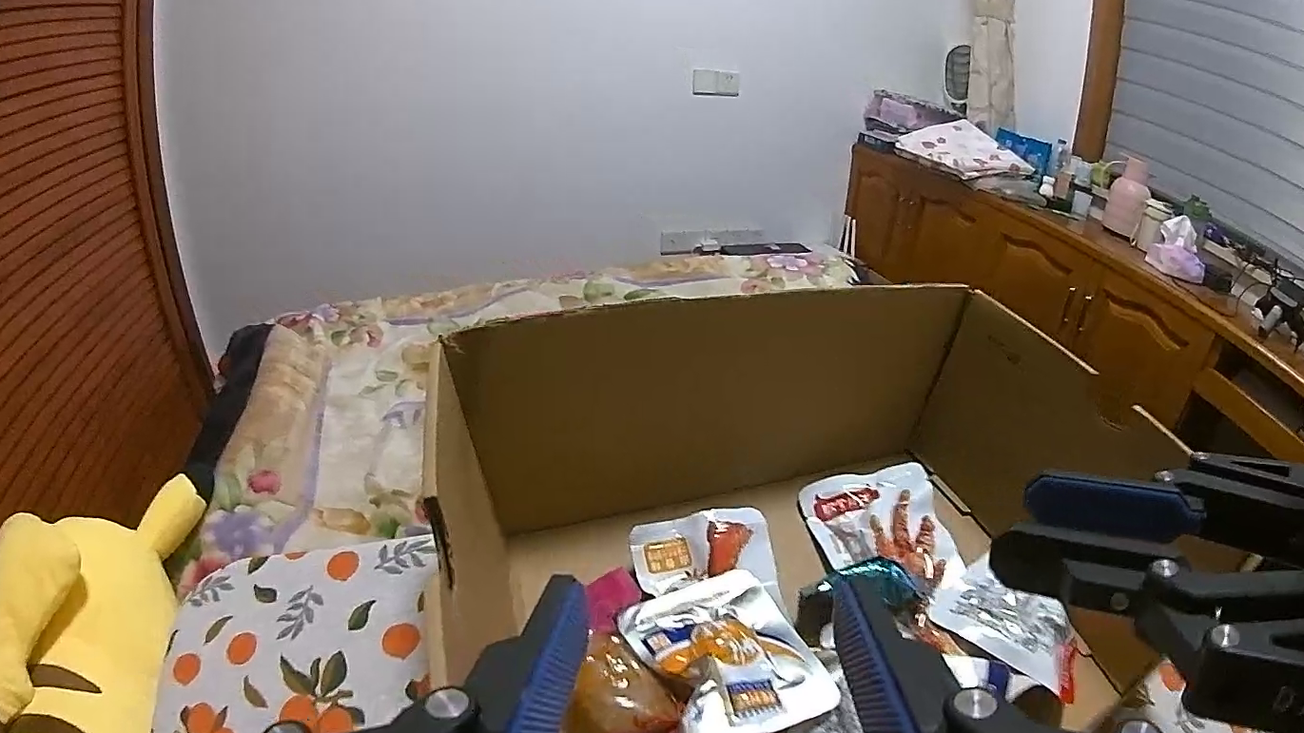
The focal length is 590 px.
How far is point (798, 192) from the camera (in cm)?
209.0
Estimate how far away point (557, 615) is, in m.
0.10
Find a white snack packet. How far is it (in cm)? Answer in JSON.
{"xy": [672, 552], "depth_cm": 28.4}
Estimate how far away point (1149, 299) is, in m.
1.05
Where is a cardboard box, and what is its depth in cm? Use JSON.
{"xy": [573, 428], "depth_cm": 28.0}
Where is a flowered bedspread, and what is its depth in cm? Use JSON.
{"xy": [324, 453], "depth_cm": 70.0}
